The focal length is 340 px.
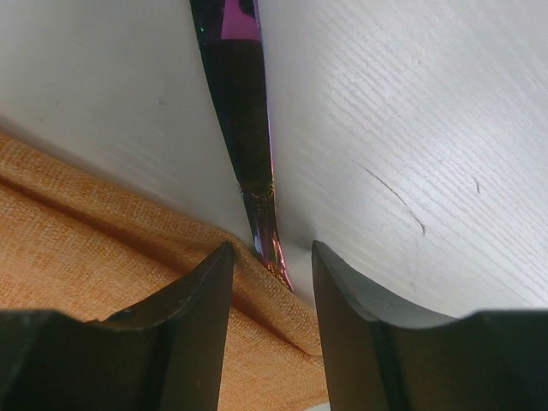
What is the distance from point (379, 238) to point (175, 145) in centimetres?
10.5

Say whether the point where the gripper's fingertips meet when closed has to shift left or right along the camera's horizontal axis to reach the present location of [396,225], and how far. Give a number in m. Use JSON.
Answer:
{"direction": "right", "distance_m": 0.059}

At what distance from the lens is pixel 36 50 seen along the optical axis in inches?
4.27

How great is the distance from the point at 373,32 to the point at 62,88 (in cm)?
11.0

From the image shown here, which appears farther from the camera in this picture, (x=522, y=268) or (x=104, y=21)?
(x=522, y=268)

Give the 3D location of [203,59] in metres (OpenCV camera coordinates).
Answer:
(-0.025, -0.053, 0.112)

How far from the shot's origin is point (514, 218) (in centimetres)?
16.3

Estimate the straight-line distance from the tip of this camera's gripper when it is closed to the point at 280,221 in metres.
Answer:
0.016

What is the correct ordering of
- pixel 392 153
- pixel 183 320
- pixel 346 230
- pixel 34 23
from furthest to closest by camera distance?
1. pixel 346 230
2. pixel 392 153
3. pixel 34 23
4. pixel 183 320

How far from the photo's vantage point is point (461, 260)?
178 millimetres

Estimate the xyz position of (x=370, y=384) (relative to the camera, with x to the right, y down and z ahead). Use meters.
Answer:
(0.018, 0.033, 0.065)

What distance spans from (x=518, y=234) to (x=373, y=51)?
12.3 centimetres

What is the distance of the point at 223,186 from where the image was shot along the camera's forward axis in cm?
14.2

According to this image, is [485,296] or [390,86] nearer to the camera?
[390,86]

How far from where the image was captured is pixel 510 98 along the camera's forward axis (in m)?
0.128

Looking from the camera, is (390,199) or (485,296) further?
(485,296)

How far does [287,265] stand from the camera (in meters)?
0.169

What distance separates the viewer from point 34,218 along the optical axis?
0.410ft

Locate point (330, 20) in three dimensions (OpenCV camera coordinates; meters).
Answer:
(0.017, -0.065, 0.109)

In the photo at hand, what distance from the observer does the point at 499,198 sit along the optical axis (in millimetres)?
155

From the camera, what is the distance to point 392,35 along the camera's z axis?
0.370 ft

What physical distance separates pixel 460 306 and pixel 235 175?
0.510 feet

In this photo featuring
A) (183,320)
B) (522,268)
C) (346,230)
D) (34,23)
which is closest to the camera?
(183,320)

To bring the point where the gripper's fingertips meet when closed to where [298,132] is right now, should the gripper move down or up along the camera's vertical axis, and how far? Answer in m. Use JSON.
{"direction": "up", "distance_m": 0.051}

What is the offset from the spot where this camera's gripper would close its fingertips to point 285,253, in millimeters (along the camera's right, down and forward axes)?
(5, 0, 16)

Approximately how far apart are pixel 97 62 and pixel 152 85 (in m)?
0.019
